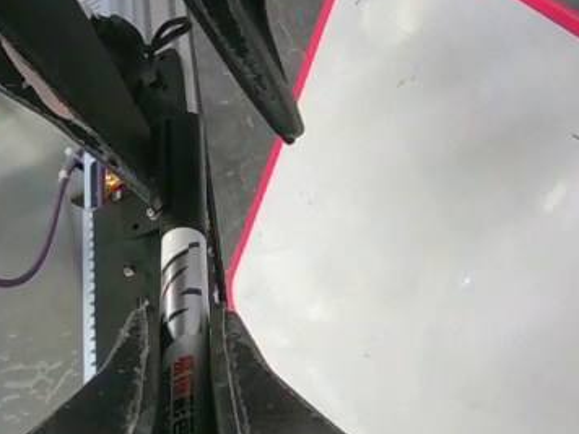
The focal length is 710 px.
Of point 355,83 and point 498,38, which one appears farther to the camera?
point 355,83

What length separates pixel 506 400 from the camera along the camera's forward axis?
12.11 inches

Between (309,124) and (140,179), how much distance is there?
0.25 metres

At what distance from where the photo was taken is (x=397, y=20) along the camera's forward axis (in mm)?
342

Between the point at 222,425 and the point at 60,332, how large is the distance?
21.21 inches

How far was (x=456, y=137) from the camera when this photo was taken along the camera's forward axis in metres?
0.32

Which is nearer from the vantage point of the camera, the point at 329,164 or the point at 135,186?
the point at 135,186

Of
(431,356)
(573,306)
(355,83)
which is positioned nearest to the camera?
(573,306)

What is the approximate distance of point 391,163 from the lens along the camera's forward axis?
35.4 cm

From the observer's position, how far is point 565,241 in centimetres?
28.0

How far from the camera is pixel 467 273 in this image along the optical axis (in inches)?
12.59

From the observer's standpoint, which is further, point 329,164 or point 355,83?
point 329,164

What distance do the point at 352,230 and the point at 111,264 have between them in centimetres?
28.1

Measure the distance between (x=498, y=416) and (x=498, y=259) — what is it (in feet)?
0.22

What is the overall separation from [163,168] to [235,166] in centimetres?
42.2

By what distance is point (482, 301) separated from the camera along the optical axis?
31.4cm

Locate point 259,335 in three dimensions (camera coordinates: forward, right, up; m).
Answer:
(0.470, -0.021, -0.080)

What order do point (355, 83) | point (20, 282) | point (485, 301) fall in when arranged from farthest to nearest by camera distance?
point (20, 282), point (355, 83), point (485, 301)

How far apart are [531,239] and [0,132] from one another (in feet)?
2.08

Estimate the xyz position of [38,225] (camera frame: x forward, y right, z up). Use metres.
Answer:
(0.660, -0.245, -0.008)

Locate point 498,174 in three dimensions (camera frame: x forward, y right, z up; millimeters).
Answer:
(303, 84, 17)

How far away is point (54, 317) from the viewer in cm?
59.4

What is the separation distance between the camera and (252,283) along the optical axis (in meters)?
0.47
